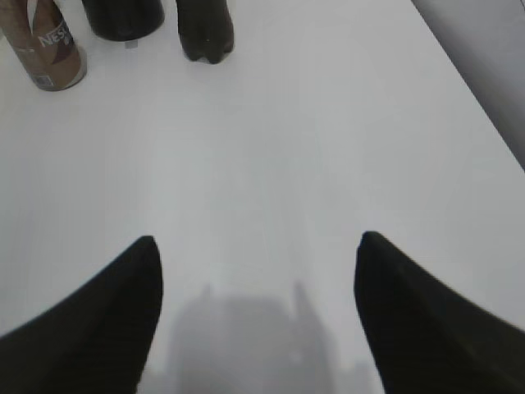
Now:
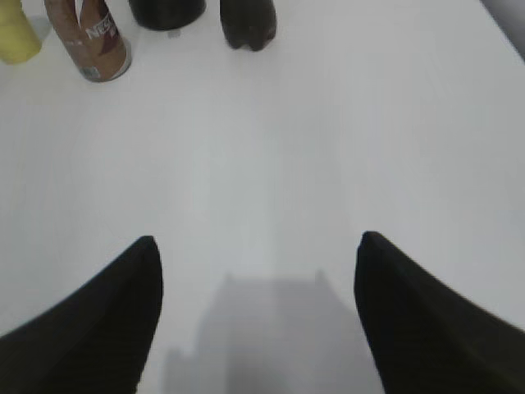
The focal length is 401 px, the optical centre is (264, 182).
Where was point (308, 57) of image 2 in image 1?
out of view
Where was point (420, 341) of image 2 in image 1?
on the gripper
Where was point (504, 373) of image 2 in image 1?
on the gripper
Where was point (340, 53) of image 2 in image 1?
out of view
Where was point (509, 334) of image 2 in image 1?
on the gripper
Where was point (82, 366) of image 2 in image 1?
on the gripper
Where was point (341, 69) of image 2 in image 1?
out of view
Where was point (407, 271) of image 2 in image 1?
on the gripper
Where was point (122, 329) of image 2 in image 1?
on the gripper
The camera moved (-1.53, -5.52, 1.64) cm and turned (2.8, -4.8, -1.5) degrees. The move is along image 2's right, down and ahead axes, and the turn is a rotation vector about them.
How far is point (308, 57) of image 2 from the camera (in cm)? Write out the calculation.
Match in image 1: out of view, so can't triangulate
Estimated depth: about 42.1 cm
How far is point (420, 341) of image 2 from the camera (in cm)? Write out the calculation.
Match in image 1: it moves with the camera, so can't triangulate
Estimated depth: about 7.9 cm
